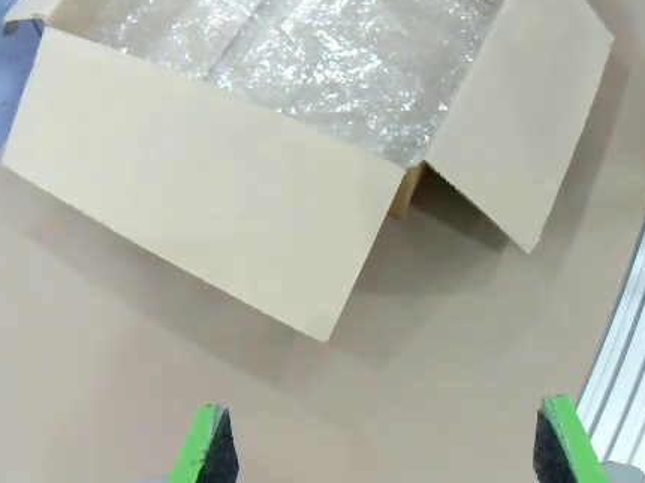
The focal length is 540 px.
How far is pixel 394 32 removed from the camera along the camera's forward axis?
19.08 inches

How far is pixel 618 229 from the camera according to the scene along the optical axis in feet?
1.404

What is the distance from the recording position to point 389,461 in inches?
15.42

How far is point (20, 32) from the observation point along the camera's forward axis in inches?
67.48

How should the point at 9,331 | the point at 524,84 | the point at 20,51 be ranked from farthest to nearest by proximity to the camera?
the point at 20,51 > the point at 9,331 > the point at 524,84

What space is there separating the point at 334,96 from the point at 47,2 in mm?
286

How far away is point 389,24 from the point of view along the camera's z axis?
0.488m

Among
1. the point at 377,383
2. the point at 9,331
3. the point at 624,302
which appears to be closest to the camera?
the point at 377,383

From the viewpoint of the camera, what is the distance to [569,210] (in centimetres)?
43.6

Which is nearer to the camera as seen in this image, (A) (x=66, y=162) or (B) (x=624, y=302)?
(A) (x=66, y=162)

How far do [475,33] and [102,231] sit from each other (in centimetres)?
38.8

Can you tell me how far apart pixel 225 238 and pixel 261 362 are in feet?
0.353

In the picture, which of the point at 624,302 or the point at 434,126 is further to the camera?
the point at 624,302

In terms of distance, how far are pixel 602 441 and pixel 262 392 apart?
0.375 meters

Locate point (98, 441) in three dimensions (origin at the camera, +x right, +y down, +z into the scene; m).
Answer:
(-0.193, 0.165, 0.411)

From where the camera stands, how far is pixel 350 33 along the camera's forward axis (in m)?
0.488

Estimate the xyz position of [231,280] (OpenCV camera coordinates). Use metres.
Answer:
(-0.065, 0.027, 0.380)

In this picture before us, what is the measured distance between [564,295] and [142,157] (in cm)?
35.3

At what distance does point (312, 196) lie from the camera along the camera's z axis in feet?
1.186

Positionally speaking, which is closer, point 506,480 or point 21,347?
point 506,480

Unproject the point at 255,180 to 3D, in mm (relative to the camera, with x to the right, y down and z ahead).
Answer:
(-47, -42, 370)

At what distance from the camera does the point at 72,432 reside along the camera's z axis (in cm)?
41.4

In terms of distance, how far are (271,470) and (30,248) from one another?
0.298 meters
